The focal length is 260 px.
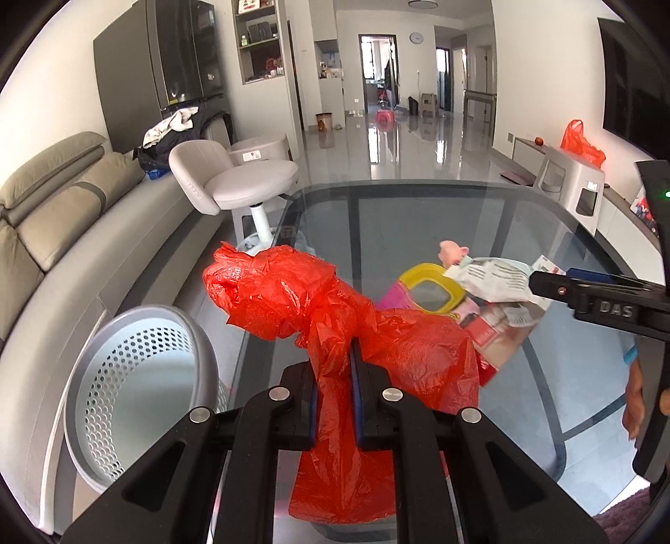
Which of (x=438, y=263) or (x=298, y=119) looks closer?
(x=438, y=263)

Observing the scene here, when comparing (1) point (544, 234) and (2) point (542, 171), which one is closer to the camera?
(1) point (544, 234)

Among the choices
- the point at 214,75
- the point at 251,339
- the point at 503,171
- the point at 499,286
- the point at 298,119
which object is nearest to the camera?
the point at 499,286

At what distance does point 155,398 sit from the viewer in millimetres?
330

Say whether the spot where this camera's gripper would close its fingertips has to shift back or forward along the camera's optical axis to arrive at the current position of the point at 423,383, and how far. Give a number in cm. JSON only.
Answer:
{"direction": "back", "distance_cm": 2.9}

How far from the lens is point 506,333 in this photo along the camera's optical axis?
0.198 m

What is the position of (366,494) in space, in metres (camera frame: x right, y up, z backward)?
(0.013, -0.087, -0.077)

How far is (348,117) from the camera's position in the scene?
406.6cm

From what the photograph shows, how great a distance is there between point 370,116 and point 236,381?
529.6 cm

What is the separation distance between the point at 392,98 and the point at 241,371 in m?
5.943

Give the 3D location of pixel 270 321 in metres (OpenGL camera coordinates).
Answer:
(-0.030, -0.019, -0.116)

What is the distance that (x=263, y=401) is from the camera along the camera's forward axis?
0.072 m

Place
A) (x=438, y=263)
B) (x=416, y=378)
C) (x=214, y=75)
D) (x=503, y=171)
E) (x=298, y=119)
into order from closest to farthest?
(x=416, y=378) → (x=438, y=263) → (x=214, y=75) → (x=503, y=171) → (x=298, y=119)

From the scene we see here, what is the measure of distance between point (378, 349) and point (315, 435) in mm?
55

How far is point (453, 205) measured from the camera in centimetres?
49.0

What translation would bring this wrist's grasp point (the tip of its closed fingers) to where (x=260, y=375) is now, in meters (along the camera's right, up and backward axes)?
(-0.076, -0.062, -0.111)

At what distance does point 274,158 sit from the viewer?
961 millimetres

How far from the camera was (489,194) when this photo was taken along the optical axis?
0.519 meters

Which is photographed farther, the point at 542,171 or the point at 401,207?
the point at 542,171

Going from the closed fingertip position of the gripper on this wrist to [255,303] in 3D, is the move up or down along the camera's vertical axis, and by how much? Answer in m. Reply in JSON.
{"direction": "up", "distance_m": 0.024}

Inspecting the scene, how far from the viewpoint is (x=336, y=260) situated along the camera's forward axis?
14.69 inches

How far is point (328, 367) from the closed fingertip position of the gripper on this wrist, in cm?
3.3

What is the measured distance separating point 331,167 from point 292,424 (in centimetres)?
228.0

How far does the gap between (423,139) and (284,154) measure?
105.26 inches

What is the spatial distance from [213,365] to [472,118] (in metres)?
5.658

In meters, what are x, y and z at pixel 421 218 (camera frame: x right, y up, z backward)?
(0.163, 0.117, -0.454)

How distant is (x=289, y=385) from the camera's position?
3.36 inches
